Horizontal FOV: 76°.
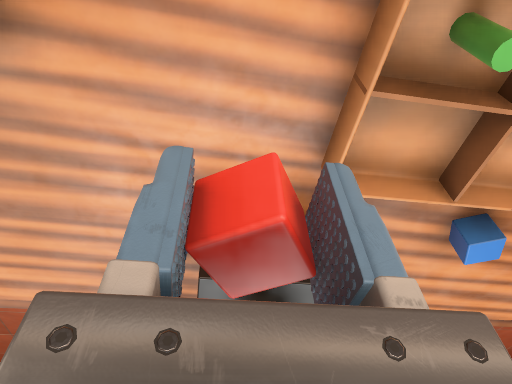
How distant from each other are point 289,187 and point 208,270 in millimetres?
42

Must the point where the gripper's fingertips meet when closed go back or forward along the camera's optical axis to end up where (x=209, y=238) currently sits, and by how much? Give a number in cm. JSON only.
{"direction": "back", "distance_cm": 2.9}

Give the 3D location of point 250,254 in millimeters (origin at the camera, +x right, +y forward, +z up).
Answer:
(-2, 106, -20)

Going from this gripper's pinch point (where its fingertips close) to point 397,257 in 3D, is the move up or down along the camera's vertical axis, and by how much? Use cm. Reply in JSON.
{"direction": "down", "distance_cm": 1.8}

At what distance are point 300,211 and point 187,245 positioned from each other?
4.8 centimetres

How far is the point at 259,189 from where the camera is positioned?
0.109 metres

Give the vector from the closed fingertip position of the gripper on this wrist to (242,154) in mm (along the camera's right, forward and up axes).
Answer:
(-12, 186, 37)

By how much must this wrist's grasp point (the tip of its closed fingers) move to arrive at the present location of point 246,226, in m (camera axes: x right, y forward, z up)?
(-0.002, -0.032, -0.010)

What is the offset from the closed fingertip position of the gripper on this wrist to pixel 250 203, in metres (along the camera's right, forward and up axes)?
(-0.001, -0.026, -0.004)

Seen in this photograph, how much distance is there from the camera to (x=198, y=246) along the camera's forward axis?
10.3 cm

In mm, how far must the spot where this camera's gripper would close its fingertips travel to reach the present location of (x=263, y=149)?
187

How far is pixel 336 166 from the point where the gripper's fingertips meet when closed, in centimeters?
3.4

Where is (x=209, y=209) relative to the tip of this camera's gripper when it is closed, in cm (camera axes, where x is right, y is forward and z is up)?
(-1.5, -1.9, -0.6)

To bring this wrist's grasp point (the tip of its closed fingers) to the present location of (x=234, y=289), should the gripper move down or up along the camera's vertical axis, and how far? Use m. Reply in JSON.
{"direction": "down", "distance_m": 0.036}

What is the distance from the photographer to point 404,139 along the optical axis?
30.7cm

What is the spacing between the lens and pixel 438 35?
24.5 centimetres

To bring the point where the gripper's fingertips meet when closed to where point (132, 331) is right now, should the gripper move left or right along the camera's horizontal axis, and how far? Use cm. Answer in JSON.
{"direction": "left", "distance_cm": 2.1}

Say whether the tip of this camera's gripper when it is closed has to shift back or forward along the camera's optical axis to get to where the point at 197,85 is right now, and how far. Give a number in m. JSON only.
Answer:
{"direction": "forward", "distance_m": 0.138}

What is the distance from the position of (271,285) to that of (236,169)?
0.146 ft

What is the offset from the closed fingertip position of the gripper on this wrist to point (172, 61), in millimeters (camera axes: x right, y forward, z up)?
(-64, 124, 102)
